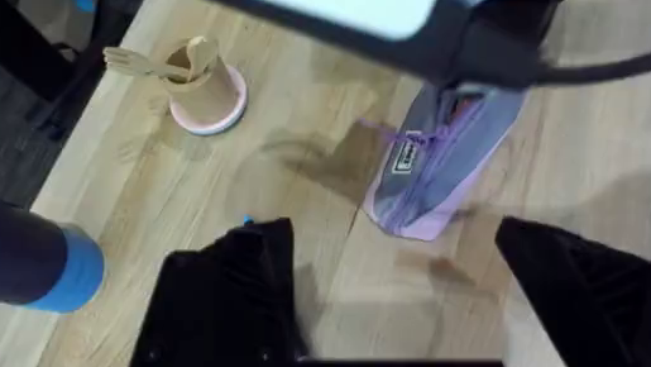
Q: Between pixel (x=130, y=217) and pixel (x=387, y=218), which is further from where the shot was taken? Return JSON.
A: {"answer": "pixel (x=130, y=217)"}
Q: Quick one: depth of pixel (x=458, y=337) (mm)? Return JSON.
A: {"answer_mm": 373}
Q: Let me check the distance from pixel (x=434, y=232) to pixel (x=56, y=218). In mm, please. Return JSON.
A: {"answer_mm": 365}
